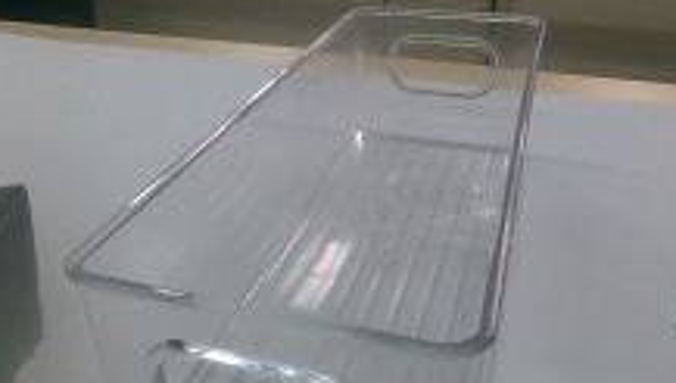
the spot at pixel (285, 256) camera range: 0.290 meters
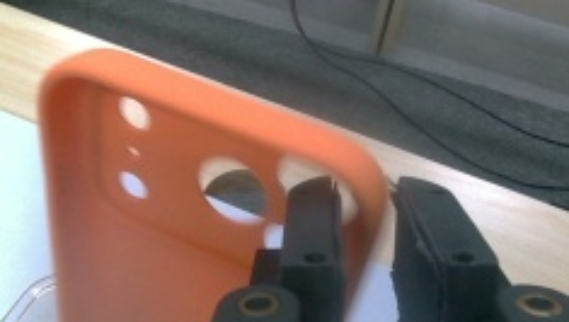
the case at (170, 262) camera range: 0.127 meters
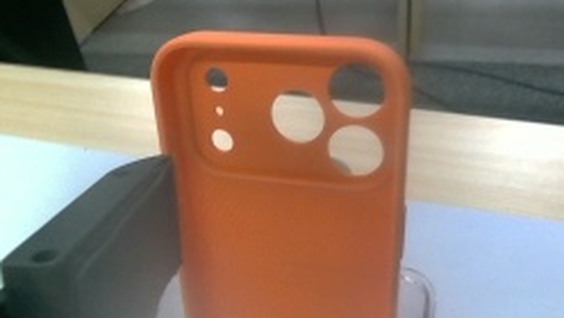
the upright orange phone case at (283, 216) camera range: 0.162 meters
